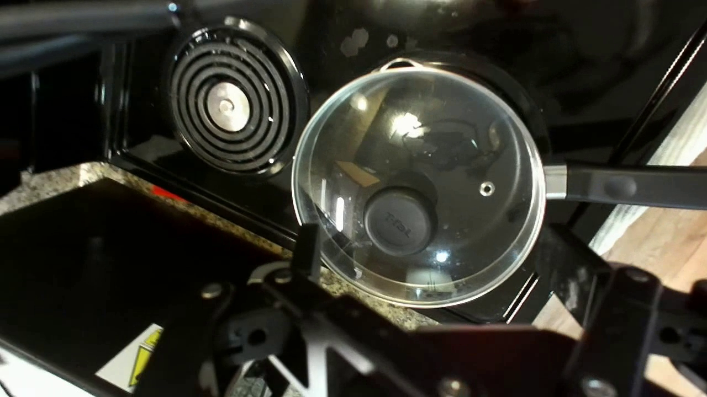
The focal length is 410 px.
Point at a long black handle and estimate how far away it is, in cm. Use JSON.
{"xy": [649, 185], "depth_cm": 28.4}
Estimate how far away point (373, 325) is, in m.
0.088
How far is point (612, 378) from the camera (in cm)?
7.1
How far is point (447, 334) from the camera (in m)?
0.094
